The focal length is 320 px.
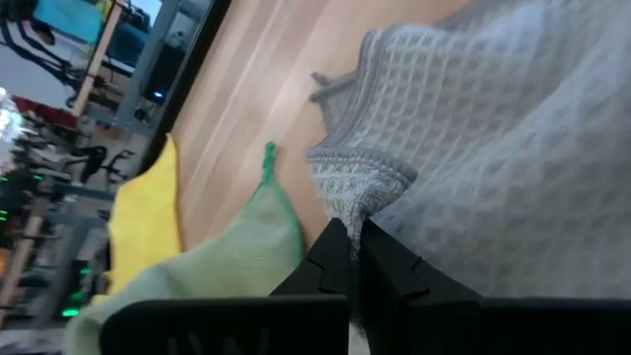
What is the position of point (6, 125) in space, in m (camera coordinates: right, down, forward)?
(-3.100, -0.548, 3.142)

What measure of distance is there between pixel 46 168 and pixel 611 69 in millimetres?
4351

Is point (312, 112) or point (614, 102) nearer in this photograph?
point (614, 102)

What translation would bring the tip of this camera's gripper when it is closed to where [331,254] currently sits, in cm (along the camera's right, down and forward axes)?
(-0.7, -0.1, -3.2)

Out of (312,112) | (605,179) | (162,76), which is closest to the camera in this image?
(605,179)

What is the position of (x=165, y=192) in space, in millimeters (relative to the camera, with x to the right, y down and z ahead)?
(-193, 15, 400)

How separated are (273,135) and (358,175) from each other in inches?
6.56

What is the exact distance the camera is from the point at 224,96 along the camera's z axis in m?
0.362

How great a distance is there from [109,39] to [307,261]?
3.115 metres

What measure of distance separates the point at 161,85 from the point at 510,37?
2873 mm

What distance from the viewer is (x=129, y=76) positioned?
108.90 inches

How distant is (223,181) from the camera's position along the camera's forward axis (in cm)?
30.5

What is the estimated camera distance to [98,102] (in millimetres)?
2705

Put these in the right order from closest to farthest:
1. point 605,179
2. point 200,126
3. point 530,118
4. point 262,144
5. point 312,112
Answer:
point 605,179, point 530,118, point 312,112, point 262,144, point 200,126

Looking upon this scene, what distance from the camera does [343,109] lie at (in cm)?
19.6

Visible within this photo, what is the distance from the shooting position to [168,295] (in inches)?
9.38

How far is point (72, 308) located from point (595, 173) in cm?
375.4

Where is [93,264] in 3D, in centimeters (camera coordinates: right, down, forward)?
(-36.6, 13.7, 51.4)

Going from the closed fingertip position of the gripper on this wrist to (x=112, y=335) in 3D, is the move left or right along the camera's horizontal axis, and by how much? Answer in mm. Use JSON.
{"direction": "left", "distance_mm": 33}

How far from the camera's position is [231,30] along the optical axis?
40.4 centimetres

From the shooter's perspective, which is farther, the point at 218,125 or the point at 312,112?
the point at 218,125

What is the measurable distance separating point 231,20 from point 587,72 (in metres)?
0.405

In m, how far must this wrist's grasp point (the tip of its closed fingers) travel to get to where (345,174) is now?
0.022

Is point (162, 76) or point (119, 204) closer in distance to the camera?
point (119, 204)

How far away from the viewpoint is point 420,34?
0.153 meters

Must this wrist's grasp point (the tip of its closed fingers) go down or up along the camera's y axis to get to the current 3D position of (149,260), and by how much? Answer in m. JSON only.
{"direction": "down", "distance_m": 0.072}

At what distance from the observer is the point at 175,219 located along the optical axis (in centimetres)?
35.8
